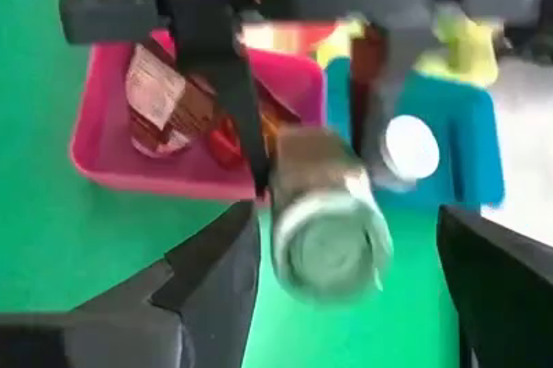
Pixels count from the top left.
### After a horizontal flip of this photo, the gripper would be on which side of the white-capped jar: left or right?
Right

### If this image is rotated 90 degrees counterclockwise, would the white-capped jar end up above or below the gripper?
Above

